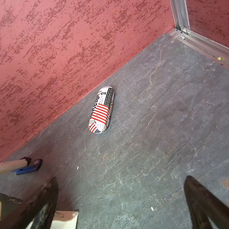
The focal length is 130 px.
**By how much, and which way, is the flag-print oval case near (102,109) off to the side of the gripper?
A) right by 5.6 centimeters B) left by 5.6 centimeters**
B

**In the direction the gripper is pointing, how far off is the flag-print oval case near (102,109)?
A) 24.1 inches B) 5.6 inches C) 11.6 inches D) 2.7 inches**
C

